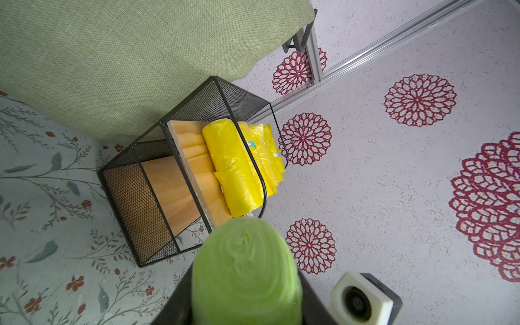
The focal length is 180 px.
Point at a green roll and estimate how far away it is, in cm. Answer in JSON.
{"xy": [235, 292], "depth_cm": 6.2}
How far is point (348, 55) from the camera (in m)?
0.660
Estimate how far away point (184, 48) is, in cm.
21.9
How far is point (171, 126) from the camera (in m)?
0.231
